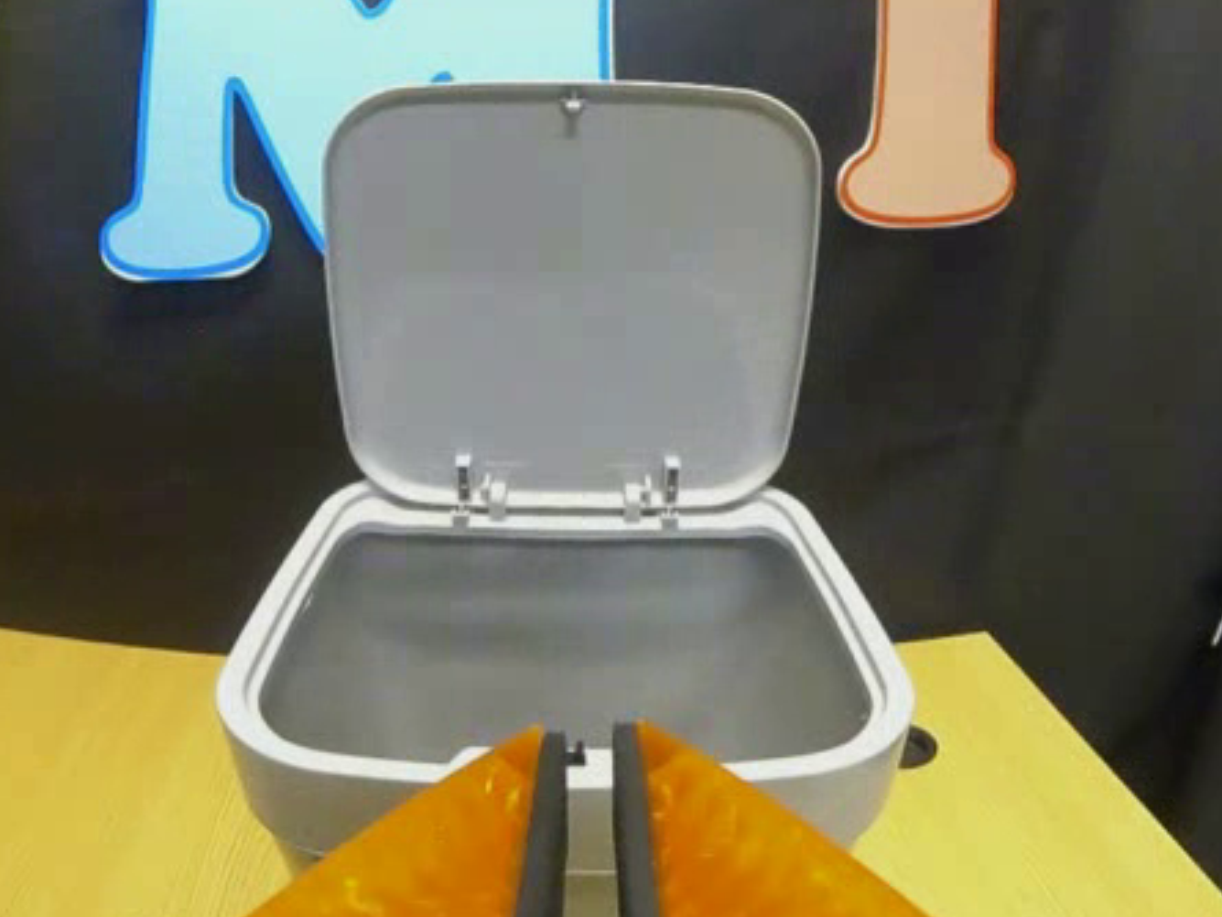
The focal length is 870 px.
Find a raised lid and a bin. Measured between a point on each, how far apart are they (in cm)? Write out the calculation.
Raised lid: pixel (572, 297), depth ≈ 35.1 cm
Bin: pixel (567, 632), depth ≈ 41.9 cm
Difference across the image ≈ 18.3 cm
Depth difference = 41.9 − 35.1 = 6.8 cm
Straight-line distance = √(difference across the image² + depth difference²) = √(18.3² + 6.8²) = 19.5 cm
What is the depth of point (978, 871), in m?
0.42
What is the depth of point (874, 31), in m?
0.51
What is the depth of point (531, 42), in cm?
48.9
